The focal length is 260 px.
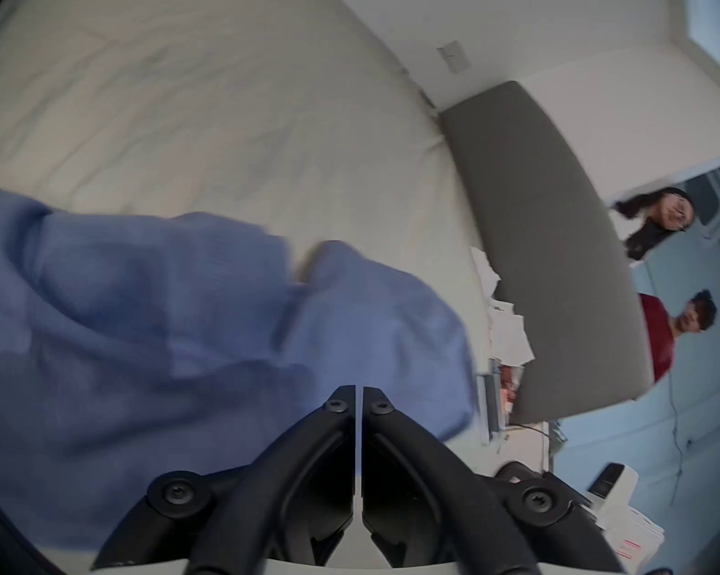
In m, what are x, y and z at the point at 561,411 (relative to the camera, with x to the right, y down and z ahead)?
(0.604, 0.386, 0.569)

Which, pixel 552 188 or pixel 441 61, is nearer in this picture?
pixel 552 188

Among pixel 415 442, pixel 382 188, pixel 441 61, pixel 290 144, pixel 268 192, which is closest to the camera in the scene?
pixel 415 442

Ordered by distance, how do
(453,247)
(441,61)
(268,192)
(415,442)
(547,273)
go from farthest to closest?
(441,61) > (547,273) > (453,247) > (268,192) > (415,442)

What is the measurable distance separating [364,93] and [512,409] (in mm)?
930

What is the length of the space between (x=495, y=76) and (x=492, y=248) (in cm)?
97.1

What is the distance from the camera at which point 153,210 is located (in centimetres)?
9.9

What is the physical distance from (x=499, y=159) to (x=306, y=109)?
38.17 inches

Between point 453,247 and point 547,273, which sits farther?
point 547,273

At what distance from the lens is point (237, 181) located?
145 millimetres

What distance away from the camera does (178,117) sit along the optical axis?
111mm

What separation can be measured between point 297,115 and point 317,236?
0.422 feet

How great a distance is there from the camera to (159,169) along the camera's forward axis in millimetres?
102

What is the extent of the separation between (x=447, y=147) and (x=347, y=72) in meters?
0.775

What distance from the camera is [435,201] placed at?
19.80 inches

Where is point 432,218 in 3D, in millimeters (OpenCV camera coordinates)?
(134, -126, 453)

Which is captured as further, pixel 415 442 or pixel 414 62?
pixel 414 62

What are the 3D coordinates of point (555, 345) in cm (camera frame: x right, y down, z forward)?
(59.3, 18.6, 63.2)

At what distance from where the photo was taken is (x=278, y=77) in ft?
0.642

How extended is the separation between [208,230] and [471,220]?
0.889 metres

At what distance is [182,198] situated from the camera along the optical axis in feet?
0.371

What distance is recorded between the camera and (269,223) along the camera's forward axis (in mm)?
160

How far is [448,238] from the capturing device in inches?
19.99
